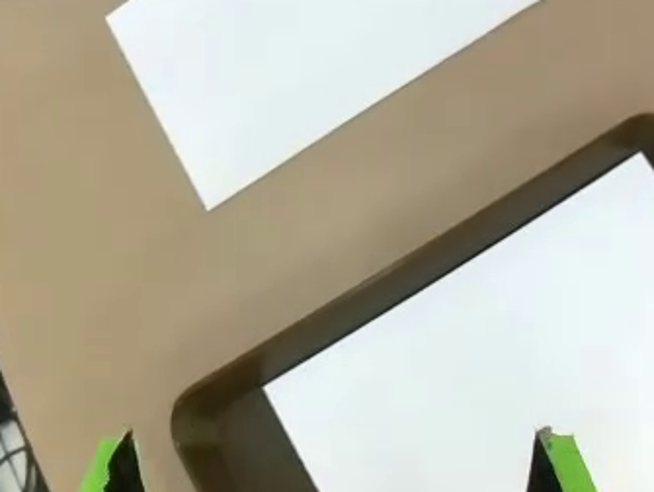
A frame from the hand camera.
Of the surface at (366,100) and the surface at (506,414), the one sitting further away is the surface at (366,100).
Of the surface at (207,455) and the surface at (186,45), the one sitting further away is the surface at (186,45).
Looking through the camera, the surface at (229,344) is about four hundred eighty millimetres away.
The distance from the camera to the surface at (428,410) comes out to four hundred thirty-four millimetres.
The camera is separated from the surface at (473,356) by four hundred thirty-five millimetres.
The surface at (186,45) and the surface at (229,344) sit about two hundred thirty-nine millimetres from each other.
The surface at (366,100) and the surface at (473,356) are one hundred ninety-four millimetres apart.
